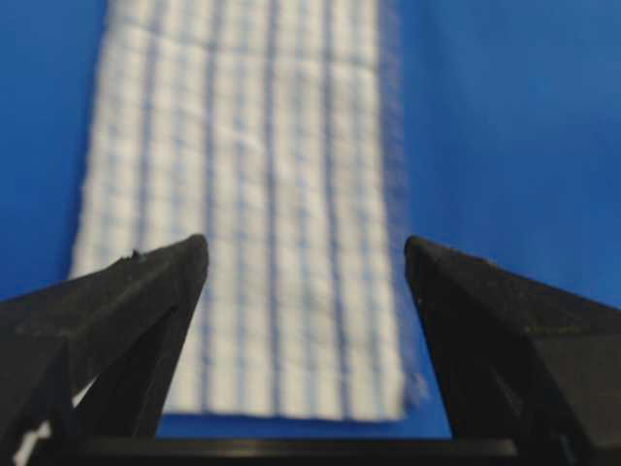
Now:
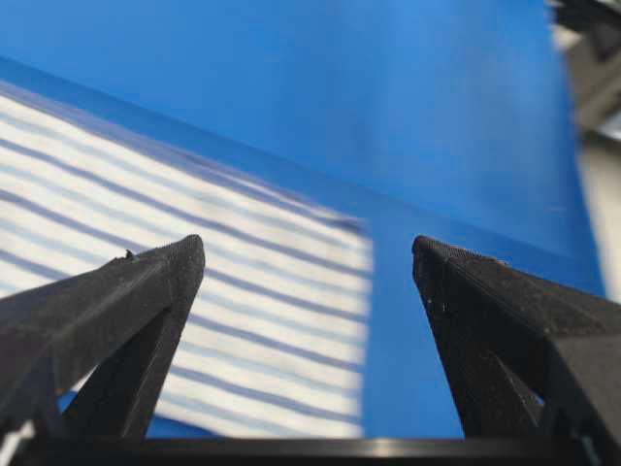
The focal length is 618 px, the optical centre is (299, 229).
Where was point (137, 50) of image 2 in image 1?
out of view
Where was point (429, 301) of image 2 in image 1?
on the gripper
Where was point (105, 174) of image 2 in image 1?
out of view
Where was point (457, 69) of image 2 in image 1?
out of view
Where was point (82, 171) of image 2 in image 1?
out of view
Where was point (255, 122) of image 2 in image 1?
out of view
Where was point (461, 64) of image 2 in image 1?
out of view
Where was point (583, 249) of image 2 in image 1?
out of view
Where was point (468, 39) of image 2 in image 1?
out of view
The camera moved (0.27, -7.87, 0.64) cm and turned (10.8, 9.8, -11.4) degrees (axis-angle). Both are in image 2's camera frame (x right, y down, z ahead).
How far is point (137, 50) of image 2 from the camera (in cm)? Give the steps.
Match in image 1: out of view, so can't triangulate
Estimated depth ≈ 36.1 cm
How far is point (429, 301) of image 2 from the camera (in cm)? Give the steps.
Match in image 1: it moves with the camera, so can't triangulate
Estimated depth ≈ 15.1 cm
